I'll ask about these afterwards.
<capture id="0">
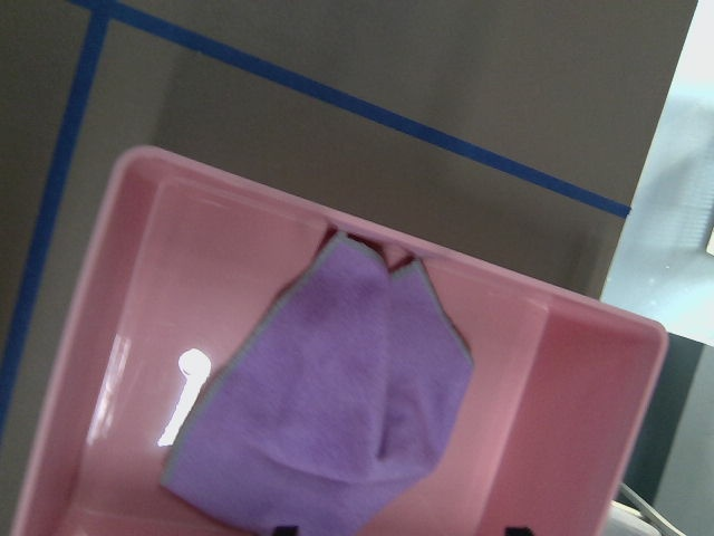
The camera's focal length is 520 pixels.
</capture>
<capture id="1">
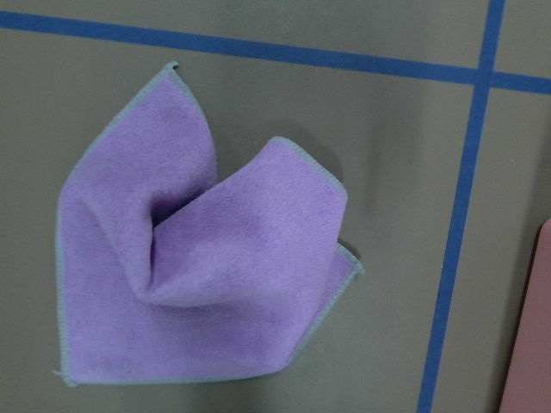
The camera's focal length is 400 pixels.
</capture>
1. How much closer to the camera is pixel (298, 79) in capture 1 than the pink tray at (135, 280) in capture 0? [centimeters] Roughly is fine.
7 centimetres
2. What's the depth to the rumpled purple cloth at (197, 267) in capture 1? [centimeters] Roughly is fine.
Roughly 20 centimetres
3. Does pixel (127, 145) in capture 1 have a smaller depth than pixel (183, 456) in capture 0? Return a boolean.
True
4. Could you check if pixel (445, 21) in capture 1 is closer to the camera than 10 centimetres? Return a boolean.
False
